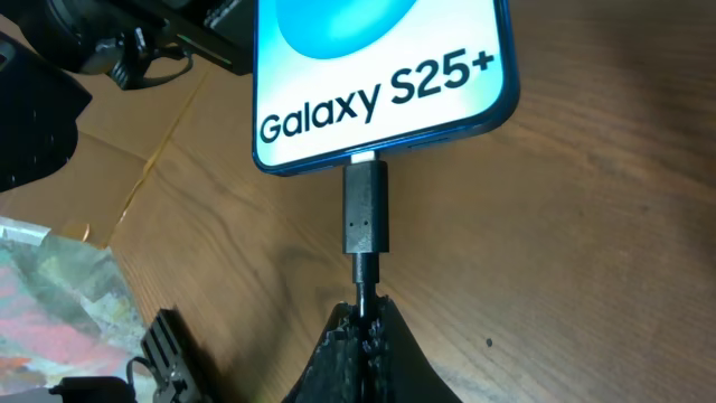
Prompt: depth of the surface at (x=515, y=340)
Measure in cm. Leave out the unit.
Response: 26.7

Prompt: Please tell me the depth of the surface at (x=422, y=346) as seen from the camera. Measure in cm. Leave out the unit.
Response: 30.6

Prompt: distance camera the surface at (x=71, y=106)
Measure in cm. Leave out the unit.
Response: 18.3

